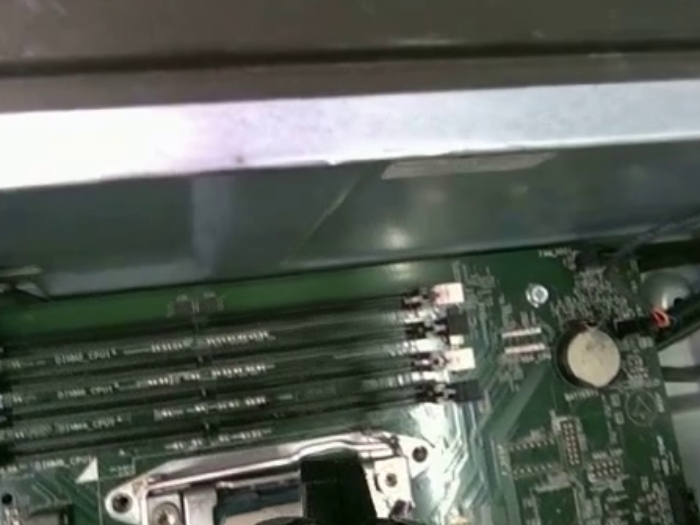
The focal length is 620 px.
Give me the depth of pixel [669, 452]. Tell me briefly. About 230mm.
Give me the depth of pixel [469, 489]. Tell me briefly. About 209mm.
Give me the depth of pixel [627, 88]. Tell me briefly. About 66mm.
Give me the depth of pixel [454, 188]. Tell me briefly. About 126mm.
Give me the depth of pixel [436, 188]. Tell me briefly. About 123mm.
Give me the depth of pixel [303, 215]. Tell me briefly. About 129mm.
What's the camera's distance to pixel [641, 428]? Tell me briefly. It's about 229mm away.
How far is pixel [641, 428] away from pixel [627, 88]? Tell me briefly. Approximately 194mm.
